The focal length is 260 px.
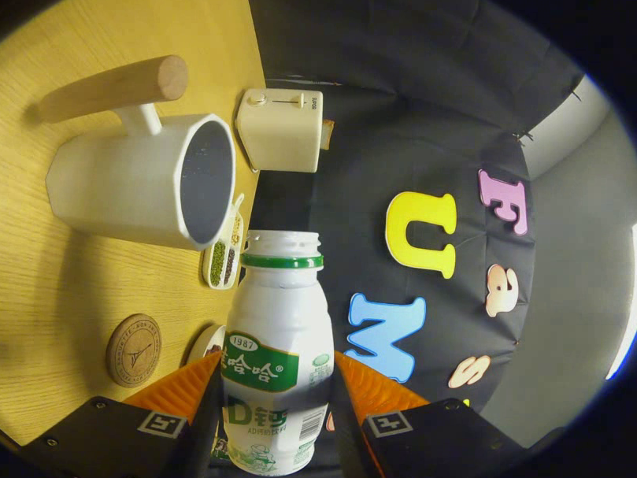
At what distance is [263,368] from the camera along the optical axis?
9.3cm

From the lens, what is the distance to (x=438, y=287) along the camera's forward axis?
0.767 m

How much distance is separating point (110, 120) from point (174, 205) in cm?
14.0

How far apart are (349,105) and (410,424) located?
101.5 cm

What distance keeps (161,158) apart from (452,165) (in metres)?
0.984

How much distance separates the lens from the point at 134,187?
0.310 ft

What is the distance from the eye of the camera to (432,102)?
87.2 centimetres

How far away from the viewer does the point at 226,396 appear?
0.325 ft

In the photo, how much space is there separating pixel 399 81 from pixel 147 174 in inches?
41.09

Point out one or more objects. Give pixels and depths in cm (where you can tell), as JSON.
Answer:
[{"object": "small white bottle", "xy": [276, 337], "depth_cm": 9.6}, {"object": "white cup", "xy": [139, 181], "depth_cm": 9.4}, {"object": "small round dish", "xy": [206, 346]}, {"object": "round wooden coaster", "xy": [133, 350], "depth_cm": 18.7}, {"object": "cream toaster-like box", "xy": [281, 130], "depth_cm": 41.0}]

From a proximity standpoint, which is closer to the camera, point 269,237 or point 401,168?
point 269,237

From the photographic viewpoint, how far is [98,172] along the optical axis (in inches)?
3.66

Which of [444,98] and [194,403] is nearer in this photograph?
[194,403]

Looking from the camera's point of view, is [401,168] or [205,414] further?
[401,168]

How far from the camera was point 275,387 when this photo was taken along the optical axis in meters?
0.092

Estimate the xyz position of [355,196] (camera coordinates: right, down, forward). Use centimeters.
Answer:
(11.7, -15.1, 78.6)

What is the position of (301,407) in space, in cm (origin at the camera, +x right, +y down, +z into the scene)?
(-0.4, 9.0, 9.7)

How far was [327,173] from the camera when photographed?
0.790m
